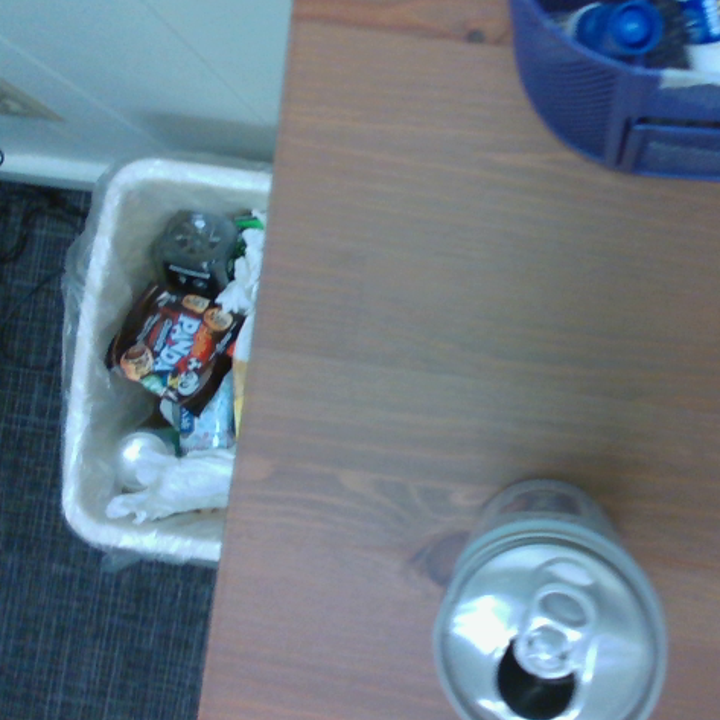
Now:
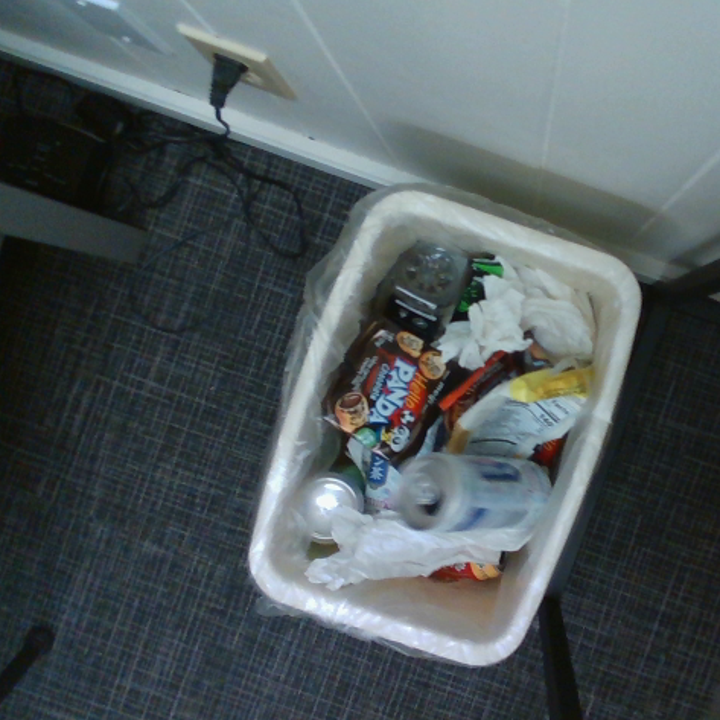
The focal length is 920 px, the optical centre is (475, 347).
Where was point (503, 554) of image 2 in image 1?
hidden
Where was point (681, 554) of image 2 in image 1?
hidden
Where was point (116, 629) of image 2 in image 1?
[40, 649]
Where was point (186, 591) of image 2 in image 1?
[98, 602]
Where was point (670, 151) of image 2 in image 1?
hidden
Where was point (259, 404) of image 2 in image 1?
hidden
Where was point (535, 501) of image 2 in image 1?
hidden
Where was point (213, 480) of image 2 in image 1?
hidden
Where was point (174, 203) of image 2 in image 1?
[25, 252]
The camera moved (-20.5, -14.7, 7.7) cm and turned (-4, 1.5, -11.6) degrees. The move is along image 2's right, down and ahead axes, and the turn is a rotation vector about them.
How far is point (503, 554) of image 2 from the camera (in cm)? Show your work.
Match in image 1: hidden, so can't triangulate
Estimated depth ≈ 77.0 cm
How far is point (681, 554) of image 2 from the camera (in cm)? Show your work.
Match in image 1: hidden, so can't triangulate
Estimated depth ≈ 104.8 cm
